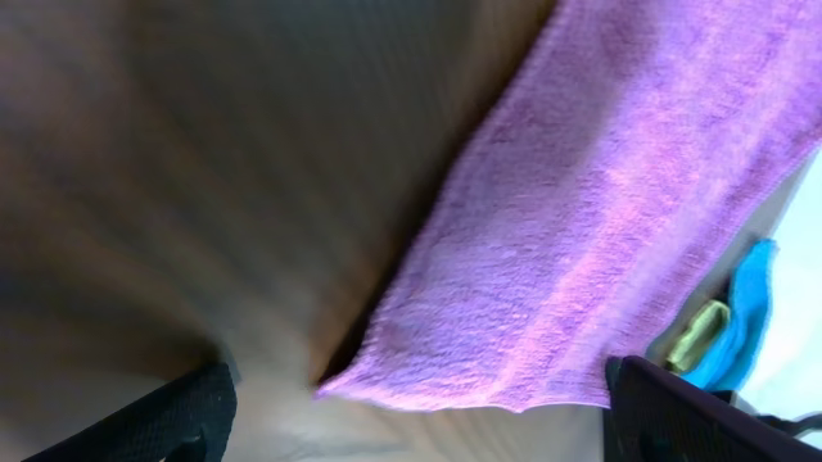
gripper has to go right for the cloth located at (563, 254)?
Yes
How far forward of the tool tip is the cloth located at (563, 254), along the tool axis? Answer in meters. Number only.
0.063
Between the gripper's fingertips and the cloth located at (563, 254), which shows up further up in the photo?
The cloth located at (563, 254)
